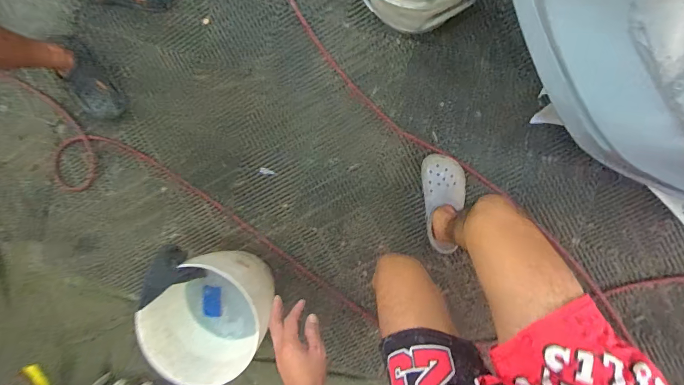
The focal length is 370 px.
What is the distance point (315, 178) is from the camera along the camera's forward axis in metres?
1.187

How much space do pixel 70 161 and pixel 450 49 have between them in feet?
4.155

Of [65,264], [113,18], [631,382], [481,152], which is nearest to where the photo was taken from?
[631,382]

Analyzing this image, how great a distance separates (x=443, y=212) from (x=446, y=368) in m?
0.531

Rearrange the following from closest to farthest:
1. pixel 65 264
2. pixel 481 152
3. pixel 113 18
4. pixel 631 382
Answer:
pixel 631 382 → pixel 481 152 → pixel 113 18 → pixel 65 264

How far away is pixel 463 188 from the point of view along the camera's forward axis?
1.068 metres

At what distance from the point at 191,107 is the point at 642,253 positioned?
1.429m

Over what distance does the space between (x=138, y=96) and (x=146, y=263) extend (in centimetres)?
58.4

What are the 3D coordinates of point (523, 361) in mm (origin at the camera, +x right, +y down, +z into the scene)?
(256, 238, 528)

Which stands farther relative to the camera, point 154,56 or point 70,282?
point 70,282

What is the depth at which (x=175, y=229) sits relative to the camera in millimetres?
1267

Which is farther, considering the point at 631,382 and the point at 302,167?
the point at 302,167

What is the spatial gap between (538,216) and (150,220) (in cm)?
125.2

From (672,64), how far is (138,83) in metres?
1.296

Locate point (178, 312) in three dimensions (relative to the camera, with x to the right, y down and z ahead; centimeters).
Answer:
(-46.6, 34.3, 107.0)

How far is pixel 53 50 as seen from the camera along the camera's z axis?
3.467ft

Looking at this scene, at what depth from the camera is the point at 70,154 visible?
125.6cm

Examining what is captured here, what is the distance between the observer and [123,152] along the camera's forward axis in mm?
1239

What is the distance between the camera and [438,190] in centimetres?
106.8

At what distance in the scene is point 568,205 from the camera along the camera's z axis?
109.1 centimetres

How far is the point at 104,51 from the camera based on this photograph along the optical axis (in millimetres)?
1216

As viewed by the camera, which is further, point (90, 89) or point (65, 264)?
point (65, 264)

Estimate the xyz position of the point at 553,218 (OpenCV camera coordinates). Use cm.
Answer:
(62.5, 7.7, 110.8)
